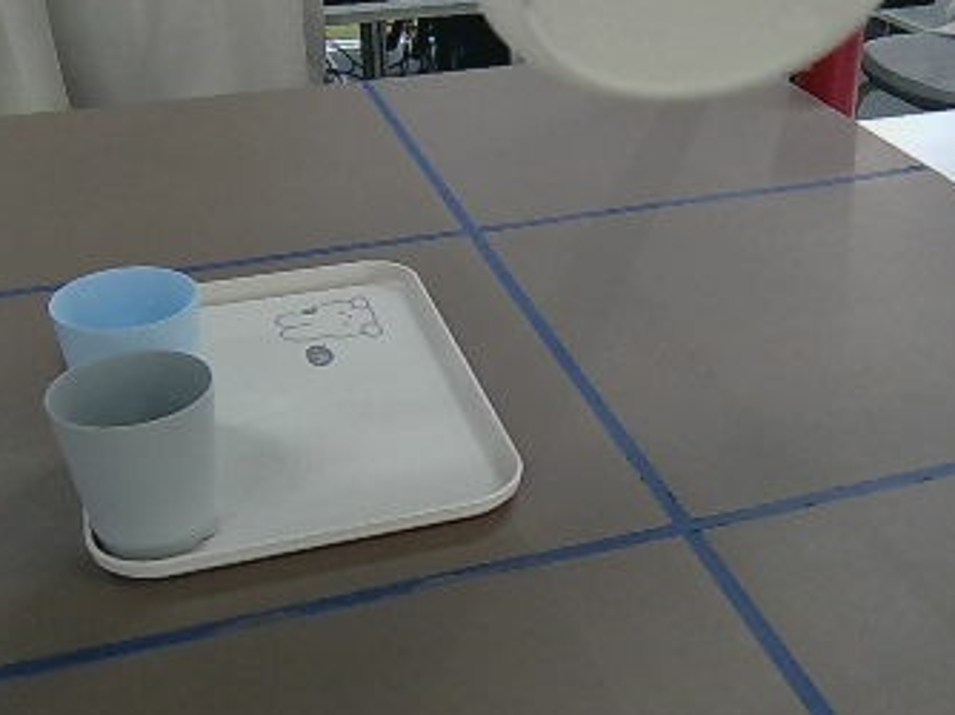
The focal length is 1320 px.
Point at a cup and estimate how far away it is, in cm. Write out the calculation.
Pixel: (132, 413)
Edges: (123, 356), (152, 557)
Size in the image = sqrt((152 - 123)^2 + (557 - 356)^2) = 203 px
Real size: about 10.0 cm
Depth = focal length * real size / size in the image = 1320 * 10.0 / 203 = 65.0 cm
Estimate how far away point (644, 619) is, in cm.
61.3
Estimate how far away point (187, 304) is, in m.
0.72
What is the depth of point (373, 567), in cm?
64.6
